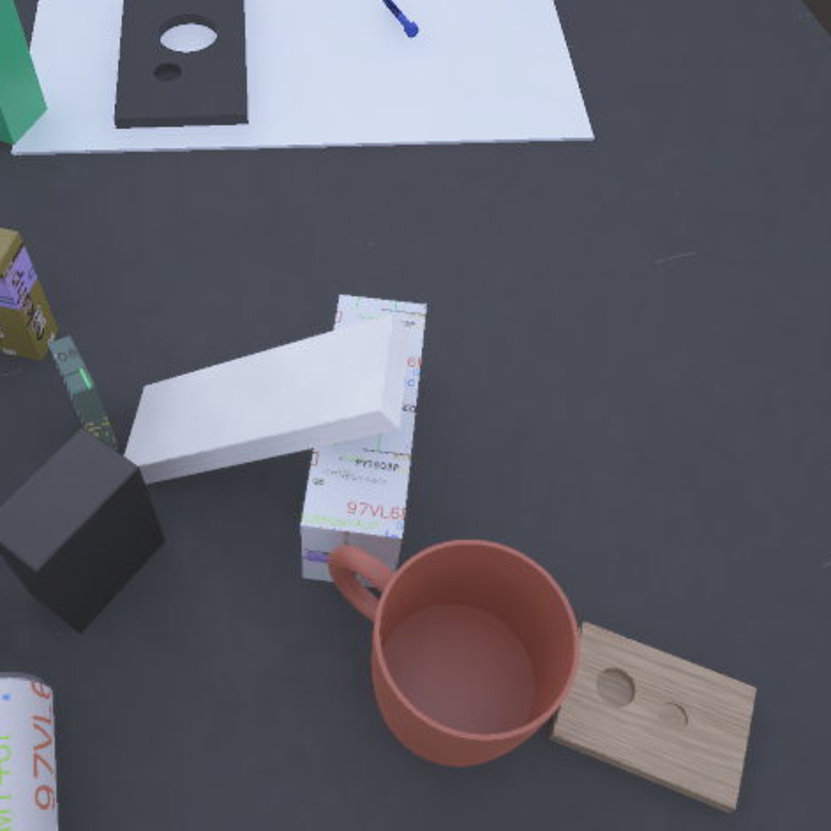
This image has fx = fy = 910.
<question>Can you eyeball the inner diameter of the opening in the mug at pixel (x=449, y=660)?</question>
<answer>7.9 cm</answer>
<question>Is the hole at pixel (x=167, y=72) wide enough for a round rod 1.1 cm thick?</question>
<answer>yes</answer>
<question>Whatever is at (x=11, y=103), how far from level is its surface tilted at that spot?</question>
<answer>90°</answer>
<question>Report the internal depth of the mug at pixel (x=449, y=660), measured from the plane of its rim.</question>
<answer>6.5 cm</answer>
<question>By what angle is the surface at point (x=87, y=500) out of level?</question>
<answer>1°</answer>
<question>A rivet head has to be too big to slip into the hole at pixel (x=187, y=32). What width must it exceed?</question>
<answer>4.3 cm</answer>
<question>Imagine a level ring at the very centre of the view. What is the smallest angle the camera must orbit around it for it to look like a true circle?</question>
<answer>32°</answer>
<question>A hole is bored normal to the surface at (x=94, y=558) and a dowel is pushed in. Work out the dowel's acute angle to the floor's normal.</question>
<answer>90°</answer>
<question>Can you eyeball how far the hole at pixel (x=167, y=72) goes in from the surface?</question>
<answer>0.7 cm</answer>
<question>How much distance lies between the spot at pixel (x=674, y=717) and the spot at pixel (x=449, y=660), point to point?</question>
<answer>10.6 cm</answer>
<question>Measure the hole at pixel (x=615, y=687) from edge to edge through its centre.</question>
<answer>1.8 cm</answer>
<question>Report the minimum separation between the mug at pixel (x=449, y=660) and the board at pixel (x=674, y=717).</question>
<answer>1.0 cm</answer>
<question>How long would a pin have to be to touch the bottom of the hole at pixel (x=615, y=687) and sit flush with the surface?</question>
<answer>0.7 cm</answer>
